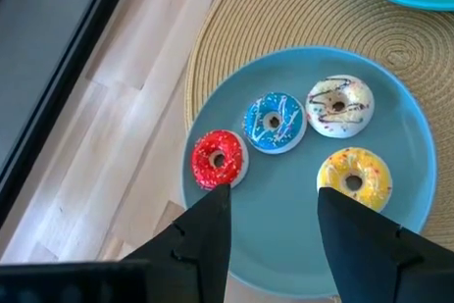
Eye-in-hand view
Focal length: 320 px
how much further does the gripper need to advance to be level with the blue plate @ (x=278, y=263)
1. 9.3cm 2. 2.2cm 3. 4.5cm
Answer: 1
For the gripper to line up with the blue plate @ (x=278, y=263), what vertical move in the tool frame is needed?
1. 10.6cm up 2. 10.6cm down
Answer: 2
